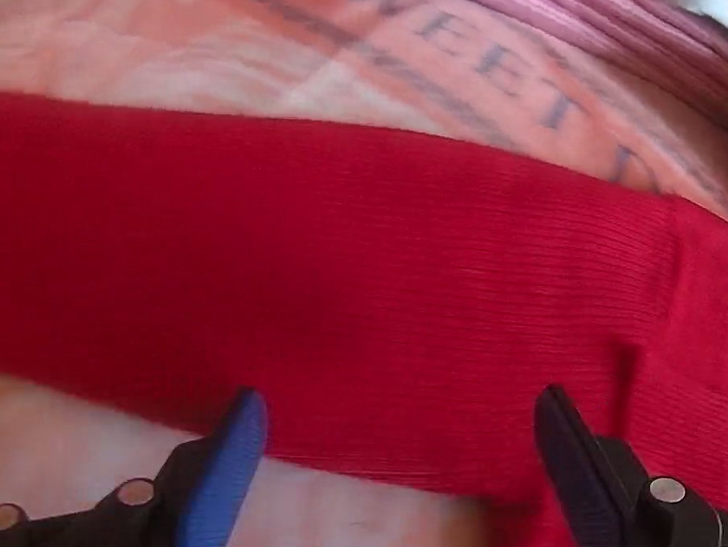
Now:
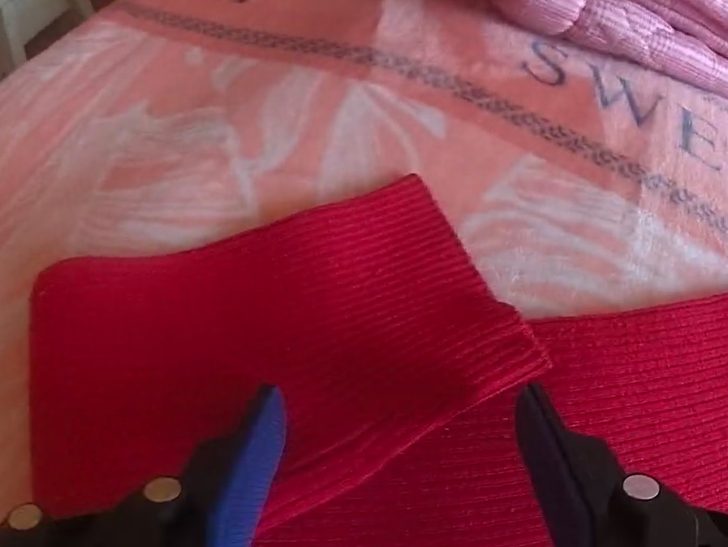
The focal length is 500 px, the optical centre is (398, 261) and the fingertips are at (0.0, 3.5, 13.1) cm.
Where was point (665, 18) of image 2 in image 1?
out of view
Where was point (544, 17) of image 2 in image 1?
out of view
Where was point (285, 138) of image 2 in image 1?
[80, 2]
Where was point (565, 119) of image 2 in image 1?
[302, 1]
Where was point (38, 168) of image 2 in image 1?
out of view
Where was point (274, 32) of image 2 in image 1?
out of view
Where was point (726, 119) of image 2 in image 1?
[501, 30]
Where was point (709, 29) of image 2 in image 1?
out of view
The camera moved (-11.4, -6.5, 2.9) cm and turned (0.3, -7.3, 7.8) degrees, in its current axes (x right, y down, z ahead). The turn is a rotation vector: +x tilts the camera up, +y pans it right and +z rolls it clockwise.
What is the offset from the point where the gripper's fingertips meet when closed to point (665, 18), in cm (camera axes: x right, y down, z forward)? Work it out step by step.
Same point in image 1: out of view, so can't triangulate
Depth ≈ 22.7 cm
Right of the camera ≈ 15.0 cm
Down from the camera ≈ -13.7 cm
Offset = (right, down, depth) − fingertips = (15.0, -13.7, 22.7) − (0.0, 3.5, 13.1) = (15.0, -17.2, 9.6) cm
Between the fingers? no
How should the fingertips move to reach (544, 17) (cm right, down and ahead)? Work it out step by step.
Same point in image 1: out of view, so can't triangulate
Depth ≈ 23.2 cm
Right of the camera ≈ 7.6 cm
Down from the camera ≈ -12.8 cm
Offset = (right, down, depth) − fingertips = (7.6, -12.8, 23.2) − (0.0, 3.5, 13.1) = (7.6, -16.3, 10.1) cm
Between the fingers? no
